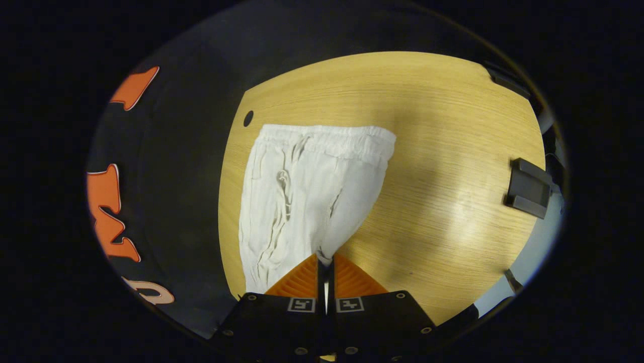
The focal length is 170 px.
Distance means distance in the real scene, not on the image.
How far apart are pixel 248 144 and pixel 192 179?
0.249m

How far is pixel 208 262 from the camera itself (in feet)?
1.545

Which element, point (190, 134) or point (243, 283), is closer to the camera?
point (190, 134)

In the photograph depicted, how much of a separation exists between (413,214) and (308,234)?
13.8cm

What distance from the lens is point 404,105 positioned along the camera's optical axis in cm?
15.2

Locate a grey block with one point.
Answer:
(526, 188)

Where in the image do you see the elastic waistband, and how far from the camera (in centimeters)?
(332,141), 20.1 centimeters

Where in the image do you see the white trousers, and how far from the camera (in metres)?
(307, 191), 0.214 metres

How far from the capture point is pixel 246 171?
0.327m

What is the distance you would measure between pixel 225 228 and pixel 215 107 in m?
0.463

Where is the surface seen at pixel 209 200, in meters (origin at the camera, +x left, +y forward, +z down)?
(0.401, 0.462, 0.059)

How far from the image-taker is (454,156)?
0.392ft

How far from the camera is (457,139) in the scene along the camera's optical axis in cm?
11.6

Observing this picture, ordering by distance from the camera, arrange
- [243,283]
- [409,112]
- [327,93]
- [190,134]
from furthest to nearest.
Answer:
[243,283]
[190,134]
[327,93]
[409,112]

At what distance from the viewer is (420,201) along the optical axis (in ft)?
0.465

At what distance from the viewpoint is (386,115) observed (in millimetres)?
167

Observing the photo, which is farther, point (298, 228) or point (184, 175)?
point (184, 175)

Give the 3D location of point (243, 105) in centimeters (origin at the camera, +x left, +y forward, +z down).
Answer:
(27.2, 43.8, -30.8)

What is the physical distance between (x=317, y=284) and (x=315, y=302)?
0.025 metres

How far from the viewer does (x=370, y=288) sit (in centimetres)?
7.7
